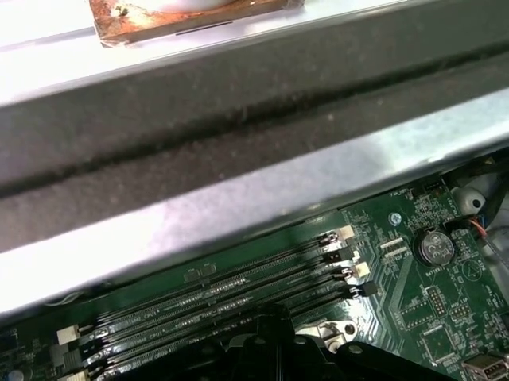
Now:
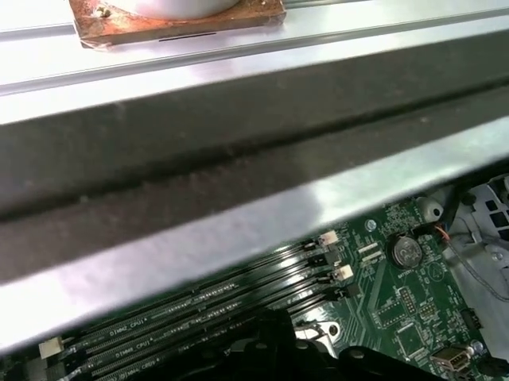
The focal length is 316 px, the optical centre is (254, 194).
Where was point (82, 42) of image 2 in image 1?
[102, 42]
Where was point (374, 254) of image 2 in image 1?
[398, 250]
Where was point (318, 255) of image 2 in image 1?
[333, 251]
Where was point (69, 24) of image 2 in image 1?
[90, 26]
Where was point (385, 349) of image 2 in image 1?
[408, 352]
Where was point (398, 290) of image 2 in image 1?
[425, 289]
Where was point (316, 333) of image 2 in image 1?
[331, 332]
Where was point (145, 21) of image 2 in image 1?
[160, 16]
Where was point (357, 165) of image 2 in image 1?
[229, 180]
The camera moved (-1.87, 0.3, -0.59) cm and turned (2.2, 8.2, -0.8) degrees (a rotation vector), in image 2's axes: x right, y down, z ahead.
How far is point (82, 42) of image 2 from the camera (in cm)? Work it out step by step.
In image 1: (102, 42)
Lens distortion: small
With the camera's turn undone = (102, 42) rotated by (-2.2, -8.2, 0.8) degrees = (48, 42)
Parallax in x = 48 − 82 = -34 px
Pixels from centre = 48 − 254 = -206 px
Depth = (focal length × move right − pixels from centre × move ahead) / parallax = (316 × (-1.87) − (-206) × (-0.59)) / (-34) = (-590.92 − 121.54) / (-34) = -712.46 / (-34) = 21.0 cm
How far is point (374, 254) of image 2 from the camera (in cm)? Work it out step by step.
In image 1: (398, 250)
Lens distortion: small
With the camera's turn undone = (398, 250) rotated by (-2.2, -8.2, 0.8) degrees = (346, 261)
Parallax in x = 346 − 374 = -28 px
Pixels from centre = 346 − 254 = 92 px
Depth = (focal length × move right − pixels from centre × move ahead) / parallax = (316 × (-1.87) − 92 × (-0.59)) / (-28) = (-590.92 − (-54.28)) / (-28) = -536.64 / (-28) = 19.2 cm
